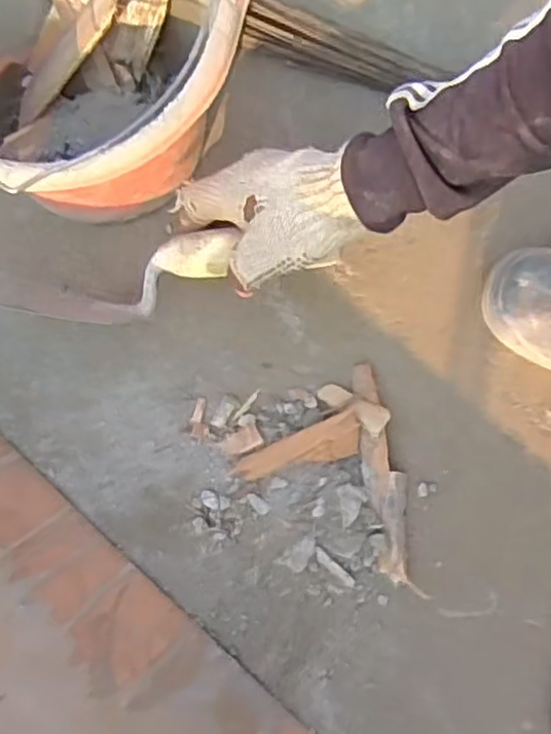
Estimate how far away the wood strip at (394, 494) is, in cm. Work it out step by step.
Opposite edges: (363, 363), (404, 587)
True size ≈ 16.9 cm
Size in the image = √((404 - 363)² + (587 - 363)²) = 228 px
Focal length ≈ 690 px
Distance from the camera = focal length · true size / size in the image = 690 · 16.9 / 228 = 51.1 cm
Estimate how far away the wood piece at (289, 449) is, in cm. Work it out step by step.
Opposite edges: (238, 477), (357, 420)
True size ≈ 9.7 cm
Size in the image = √((357 - 238)² + (477 - 420)²) = 132 px
Distance from the camera = focal length · true size / size in the image = 690 · 9.7 / 132 = 50.7 cm
